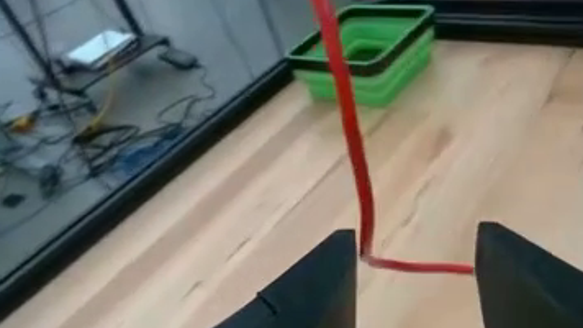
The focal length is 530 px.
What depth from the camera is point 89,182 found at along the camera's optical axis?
217.7cm

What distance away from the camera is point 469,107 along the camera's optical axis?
432 mm

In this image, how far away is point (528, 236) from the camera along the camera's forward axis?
30.8 cm

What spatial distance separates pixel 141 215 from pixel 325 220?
0.17 metres

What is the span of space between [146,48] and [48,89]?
57.7 cm

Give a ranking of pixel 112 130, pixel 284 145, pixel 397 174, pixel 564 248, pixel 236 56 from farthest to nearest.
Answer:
pixel 236 56, pixel 112 130, pixel 284 145, pixel 397 174, pixel 564 248

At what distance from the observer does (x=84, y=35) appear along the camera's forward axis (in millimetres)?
3159

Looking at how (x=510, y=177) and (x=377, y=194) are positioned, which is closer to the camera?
(x=510, y=177)

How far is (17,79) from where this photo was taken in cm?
318.9

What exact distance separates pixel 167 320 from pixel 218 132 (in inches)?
8.39

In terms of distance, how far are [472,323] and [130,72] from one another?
2.85m

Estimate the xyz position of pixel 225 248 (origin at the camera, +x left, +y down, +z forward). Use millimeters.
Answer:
(47, 62, 400)

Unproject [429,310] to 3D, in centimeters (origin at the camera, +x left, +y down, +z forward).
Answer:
(-7.9, 8.3, 29.4)

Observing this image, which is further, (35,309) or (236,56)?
(236,56)

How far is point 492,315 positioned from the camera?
0.308 feet

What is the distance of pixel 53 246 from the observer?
0.44 metres

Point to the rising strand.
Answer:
(343, 74)

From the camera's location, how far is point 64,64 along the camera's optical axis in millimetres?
2851
